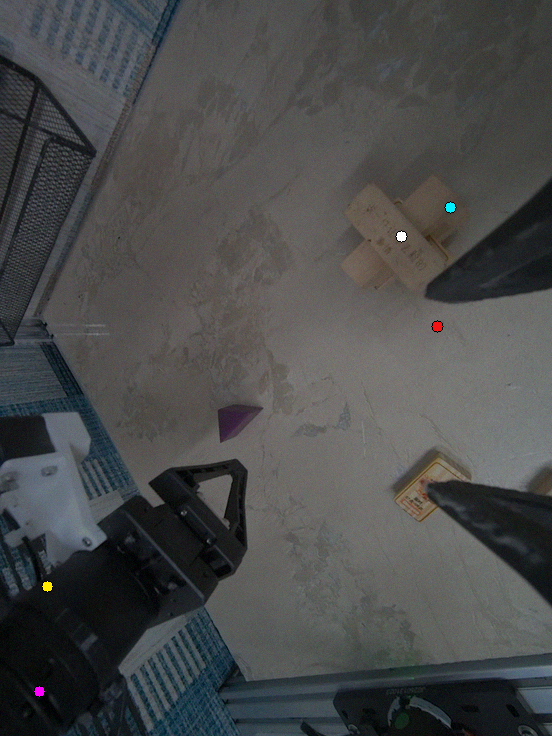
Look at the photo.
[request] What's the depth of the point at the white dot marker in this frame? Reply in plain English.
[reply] It's about 21 cm away.
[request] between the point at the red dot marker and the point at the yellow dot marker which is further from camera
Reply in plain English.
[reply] Farther: the point at the red dot marker
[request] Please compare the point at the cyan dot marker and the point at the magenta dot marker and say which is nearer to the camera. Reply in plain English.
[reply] The point at the magenta dot marker, I think.
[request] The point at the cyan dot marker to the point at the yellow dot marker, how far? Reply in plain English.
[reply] About 30 cm.
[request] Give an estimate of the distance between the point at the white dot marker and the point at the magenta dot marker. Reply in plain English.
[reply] Roughly 28 cm in a straight line.
